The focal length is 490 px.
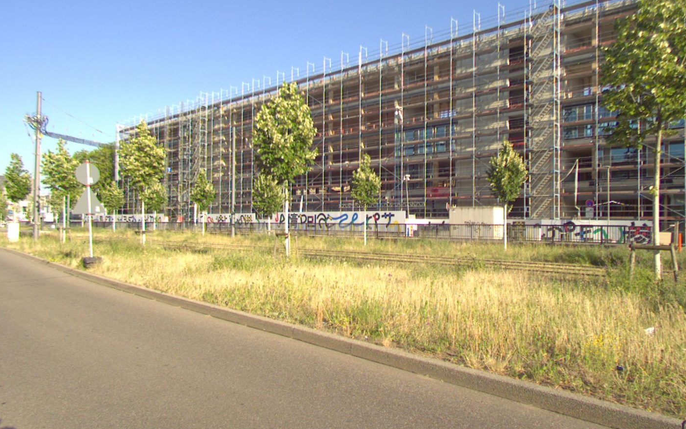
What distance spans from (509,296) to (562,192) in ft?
130

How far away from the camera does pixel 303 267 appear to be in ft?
45.9

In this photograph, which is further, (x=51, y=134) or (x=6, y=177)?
(x=6, y=177)

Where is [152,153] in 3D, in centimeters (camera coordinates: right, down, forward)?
(-863, -270, 2249)

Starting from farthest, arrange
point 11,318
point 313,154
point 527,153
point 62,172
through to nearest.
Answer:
point 527,153 > point 62,172 > point 313,154 > point 11,318

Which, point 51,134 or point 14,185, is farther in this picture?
point 14,185

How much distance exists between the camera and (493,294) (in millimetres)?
8560

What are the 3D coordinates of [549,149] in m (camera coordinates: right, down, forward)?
(19.04, -5.85, 44.73)

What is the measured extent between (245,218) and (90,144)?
3583cm

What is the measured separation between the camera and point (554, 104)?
4242cm

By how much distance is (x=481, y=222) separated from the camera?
42706mm

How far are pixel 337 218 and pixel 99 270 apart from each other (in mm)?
40648

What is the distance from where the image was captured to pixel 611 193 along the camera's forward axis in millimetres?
41232

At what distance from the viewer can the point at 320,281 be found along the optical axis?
1118 centimetres

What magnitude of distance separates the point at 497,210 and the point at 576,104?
37.7ft

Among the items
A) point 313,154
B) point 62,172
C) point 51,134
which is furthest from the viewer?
point 51,134

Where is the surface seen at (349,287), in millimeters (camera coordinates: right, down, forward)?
(132, 1350, 9377)

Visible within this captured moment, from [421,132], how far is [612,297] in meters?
49.6

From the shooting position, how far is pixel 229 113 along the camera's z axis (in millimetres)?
80211

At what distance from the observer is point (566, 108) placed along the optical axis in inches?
1723

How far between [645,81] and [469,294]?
4.56m

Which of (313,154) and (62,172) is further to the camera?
(62,172)

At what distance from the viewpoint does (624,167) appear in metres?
38.9
